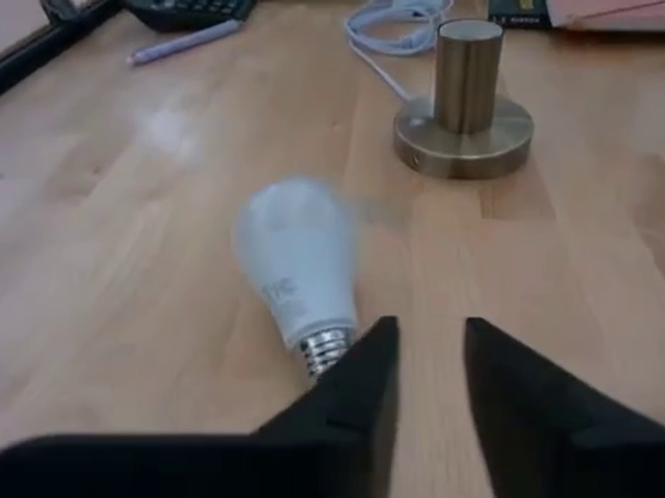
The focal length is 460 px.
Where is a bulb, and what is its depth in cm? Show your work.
Location: (294, 234)
Edge pixels: (264, 298), (353, 248)
Size in the image = √((353 − 264)² + (298 − 248)²) = 102 px
Real size ≈ 4.4 cm
Distance = focal length × real size ÷ size in the image = 460 × 4.4 ÷ 102 = 19.8 cm
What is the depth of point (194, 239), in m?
0.26
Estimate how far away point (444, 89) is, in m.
0.28
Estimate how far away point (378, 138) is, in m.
0.33
